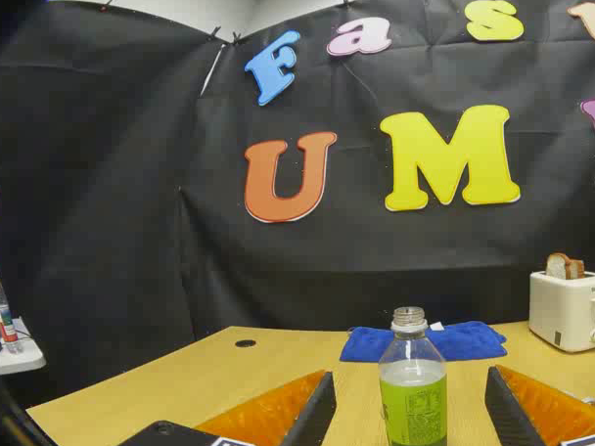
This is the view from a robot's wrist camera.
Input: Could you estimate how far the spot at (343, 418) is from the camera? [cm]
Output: 34.1 cm
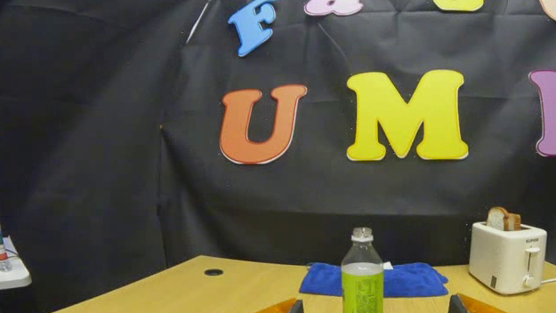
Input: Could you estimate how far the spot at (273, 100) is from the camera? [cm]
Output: 89.7 cm
